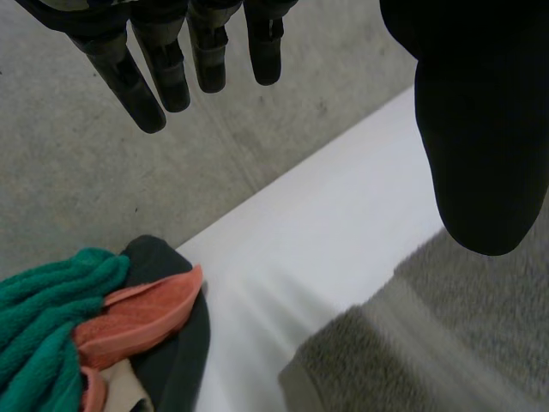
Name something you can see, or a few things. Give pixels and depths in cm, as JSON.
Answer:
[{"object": "coral cloth", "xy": [137, 318], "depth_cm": 33.9}, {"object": "dark cloth", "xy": [171, 360], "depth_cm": 30.6}]

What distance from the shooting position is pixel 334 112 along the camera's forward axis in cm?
72.7

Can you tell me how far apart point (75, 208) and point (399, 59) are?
29.28 inches

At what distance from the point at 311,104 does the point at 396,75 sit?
0.24 m

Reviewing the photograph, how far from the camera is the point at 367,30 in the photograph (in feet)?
2.39

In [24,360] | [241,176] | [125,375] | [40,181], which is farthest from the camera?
[241,176]

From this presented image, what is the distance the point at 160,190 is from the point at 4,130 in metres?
0.24

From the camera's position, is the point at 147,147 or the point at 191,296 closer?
the point at 191,296

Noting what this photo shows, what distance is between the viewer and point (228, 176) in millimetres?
657

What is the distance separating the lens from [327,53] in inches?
27.51

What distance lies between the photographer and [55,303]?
11.71 inches

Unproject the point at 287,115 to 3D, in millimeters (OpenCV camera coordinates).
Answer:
(25, -190, 685)

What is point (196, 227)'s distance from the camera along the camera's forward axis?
0.65 m

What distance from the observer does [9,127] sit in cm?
51.0

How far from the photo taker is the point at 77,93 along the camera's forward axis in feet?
1.76

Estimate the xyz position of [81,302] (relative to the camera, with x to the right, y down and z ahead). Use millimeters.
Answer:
(-189, 91, 325)

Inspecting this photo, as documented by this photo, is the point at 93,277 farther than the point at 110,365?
Yes

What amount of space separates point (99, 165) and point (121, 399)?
16.36 inches
